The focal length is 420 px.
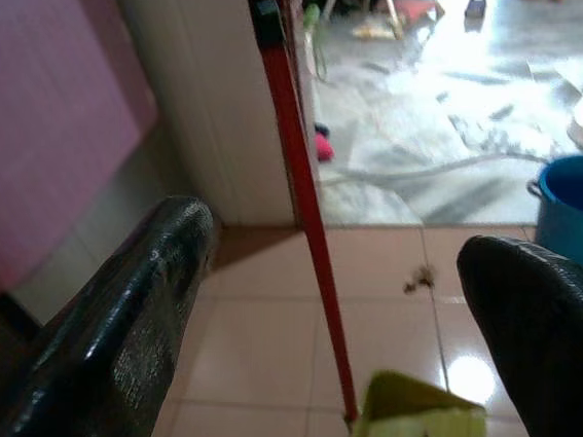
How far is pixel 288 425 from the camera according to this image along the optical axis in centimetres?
86.6

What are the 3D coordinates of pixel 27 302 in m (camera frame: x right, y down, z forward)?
(-0.384, 0.123, 0.620)

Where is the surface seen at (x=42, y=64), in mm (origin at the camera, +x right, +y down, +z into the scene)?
(-382, -237, 654)

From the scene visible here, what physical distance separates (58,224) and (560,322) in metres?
0.738

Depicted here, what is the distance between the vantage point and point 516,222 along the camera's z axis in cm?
118.4

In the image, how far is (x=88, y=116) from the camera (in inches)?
29.92

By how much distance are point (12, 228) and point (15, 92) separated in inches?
7.64

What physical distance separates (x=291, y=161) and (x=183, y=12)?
0.724 metres

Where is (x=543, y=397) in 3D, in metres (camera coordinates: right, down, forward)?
(0.043, 0.031, 0.069)

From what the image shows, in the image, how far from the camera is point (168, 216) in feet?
0.284

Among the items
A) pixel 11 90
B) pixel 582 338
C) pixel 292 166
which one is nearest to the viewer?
pixel 582 338

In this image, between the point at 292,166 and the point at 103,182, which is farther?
the point at 103,182

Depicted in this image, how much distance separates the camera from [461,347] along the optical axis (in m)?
0.932

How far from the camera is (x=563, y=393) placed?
6.5cm

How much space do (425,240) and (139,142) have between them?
31.32 inches

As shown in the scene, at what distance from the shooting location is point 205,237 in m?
0.098

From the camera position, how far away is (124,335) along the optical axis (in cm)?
6.2

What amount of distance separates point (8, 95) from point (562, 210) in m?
1.040

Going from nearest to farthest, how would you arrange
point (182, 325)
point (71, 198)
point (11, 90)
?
point (182, 325), point (11, 90), point (71, 198)

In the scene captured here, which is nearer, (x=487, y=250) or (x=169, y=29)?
(x=487, y=250)

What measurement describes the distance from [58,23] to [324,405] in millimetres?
867

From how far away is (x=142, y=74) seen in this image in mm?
940

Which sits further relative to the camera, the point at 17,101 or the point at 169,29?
the point at 169,29
